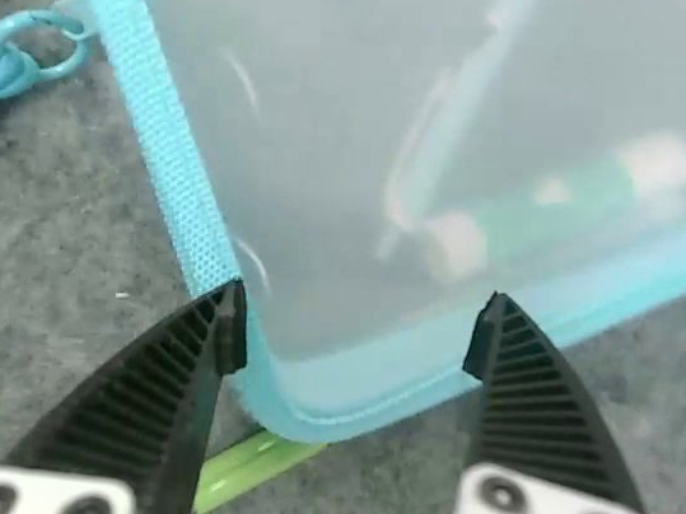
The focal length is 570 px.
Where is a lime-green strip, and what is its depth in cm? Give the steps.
Pixel: (255, 463)
Edge pixels: (241, 441), (264, 483)
Size in pixels = √((264 − 241)² + (483 − 441)²) = 48 px
True size ≈ 1.3 cm
Distance from the camera = focal length × true size / size in pixels = 570 × 1.3 / 48 = 15.4 cm
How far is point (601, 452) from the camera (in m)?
0.083
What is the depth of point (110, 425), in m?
0.088
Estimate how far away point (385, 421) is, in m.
0.154
